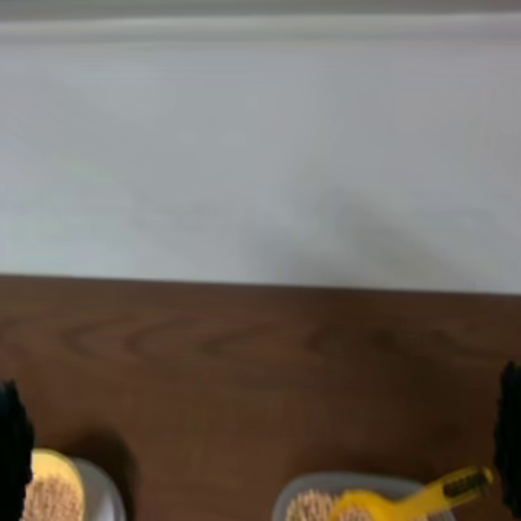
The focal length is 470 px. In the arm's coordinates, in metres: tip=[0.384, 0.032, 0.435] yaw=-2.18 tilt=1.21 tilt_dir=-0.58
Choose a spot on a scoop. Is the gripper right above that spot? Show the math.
Scoop: at (417, 498)
Going straight down, the gripper lands: below the picture
Error right in the picture: about 0.125 m
Error up in the picture: about 0.102 m
Picture right, in the arm's axes = (cos(yaw), sin(yaw)) = (cos(-2.18), sin(-2.18)) = (-0.572, -0.820)
Picture up, in the arm's axes = (-sin(yaw), cos(yaw)) = (0.820, -0.572)
Move = error right * picture right + error up * picture up = 0.125 * (-0.572, -0.820) + 0.102 * (0.820, -0.572) = (0.012, -0.161) m
Target = tip + move = (0.384, 0.032) + (0.012, -0.161) = (0.396, -0.129) m
Length of the move = sqrt(0.012^2 + (-0.161)^2) = 0.161 m
Lined up (within 0.02 m)? 0.161 >= 0.02, so no
